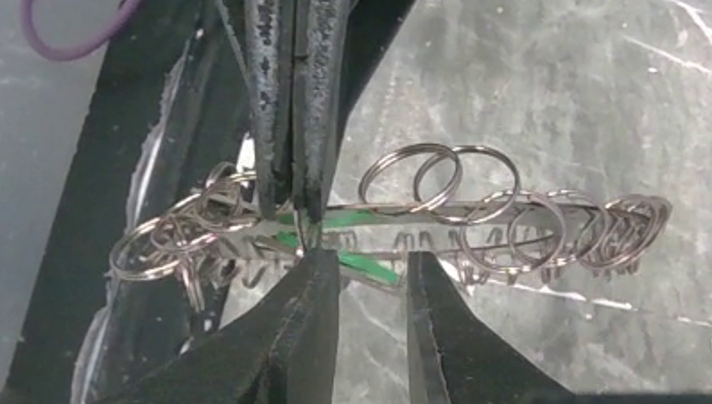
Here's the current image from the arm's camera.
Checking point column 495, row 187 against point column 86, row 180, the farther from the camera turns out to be point column 86, row 180.
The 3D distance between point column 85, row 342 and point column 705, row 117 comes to 14 inches.
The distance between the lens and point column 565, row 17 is 17 inches.
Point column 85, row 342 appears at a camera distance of 18 inches.
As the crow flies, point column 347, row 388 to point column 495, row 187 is 5 inches.
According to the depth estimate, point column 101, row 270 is 18 inches from the camera.
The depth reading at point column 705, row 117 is 15 inches.
